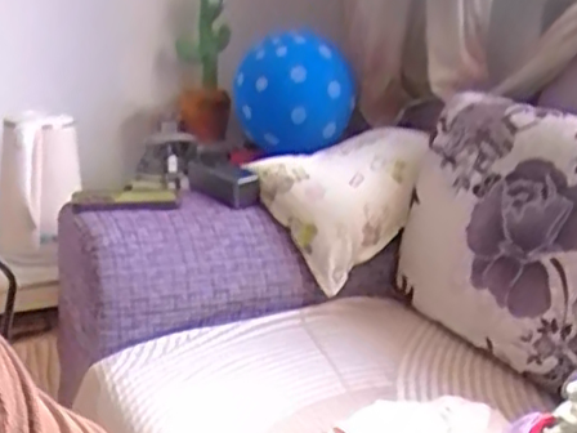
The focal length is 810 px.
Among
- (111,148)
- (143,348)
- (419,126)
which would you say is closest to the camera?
(143,348)

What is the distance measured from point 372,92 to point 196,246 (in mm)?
460

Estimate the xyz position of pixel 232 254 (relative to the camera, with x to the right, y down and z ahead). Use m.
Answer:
(-0.084, 0.057, 1.212)

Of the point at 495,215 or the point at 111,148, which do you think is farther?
the point at 111,148

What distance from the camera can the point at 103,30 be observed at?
1.539 meters

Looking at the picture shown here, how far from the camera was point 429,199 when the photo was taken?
1.195 m

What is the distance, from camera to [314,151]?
1.365 meters

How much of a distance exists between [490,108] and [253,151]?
0.490 metres

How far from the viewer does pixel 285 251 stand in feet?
3.883

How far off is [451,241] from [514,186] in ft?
0.418

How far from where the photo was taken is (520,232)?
1.121 m

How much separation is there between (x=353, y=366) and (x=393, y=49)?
601 millimetres

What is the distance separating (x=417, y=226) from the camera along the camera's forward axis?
1230 mm

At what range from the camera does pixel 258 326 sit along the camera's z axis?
1.176m

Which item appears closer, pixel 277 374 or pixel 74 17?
pixel 277 374

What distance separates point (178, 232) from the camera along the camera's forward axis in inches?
46.80

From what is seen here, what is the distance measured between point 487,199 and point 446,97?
211mm

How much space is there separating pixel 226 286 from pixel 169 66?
57.0cm

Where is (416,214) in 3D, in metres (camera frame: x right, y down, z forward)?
(0.194, -0.003, 1.237)

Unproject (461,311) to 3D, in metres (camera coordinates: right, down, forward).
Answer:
(0.247, 0.135, 1.165)

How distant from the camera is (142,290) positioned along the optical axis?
1127mm

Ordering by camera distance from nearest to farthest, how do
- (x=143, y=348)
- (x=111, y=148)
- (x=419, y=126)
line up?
(x=143, y=348)
(x=419, y=126)
(x=111, y=148)
